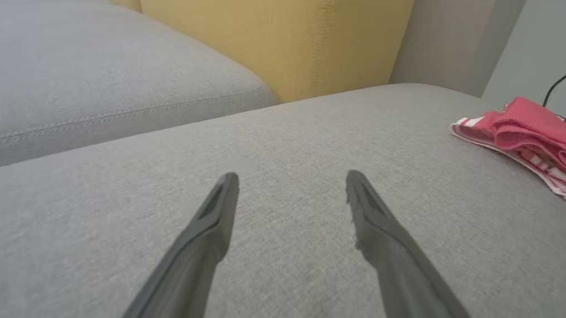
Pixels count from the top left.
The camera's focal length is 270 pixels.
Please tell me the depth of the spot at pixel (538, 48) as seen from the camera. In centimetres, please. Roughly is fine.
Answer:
66 cm
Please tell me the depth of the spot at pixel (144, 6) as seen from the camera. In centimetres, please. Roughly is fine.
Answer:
116 cm
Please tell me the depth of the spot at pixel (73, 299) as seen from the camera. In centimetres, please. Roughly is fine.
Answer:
12 cm
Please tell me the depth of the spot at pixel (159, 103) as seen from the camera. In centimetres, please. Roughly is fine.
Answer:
42 cm
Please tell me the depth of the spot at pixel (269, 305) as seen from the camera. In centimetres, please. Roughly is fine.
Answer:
13 cm
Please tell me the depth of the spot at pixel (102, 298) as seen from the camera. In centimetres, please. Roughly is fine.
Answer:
13 cm
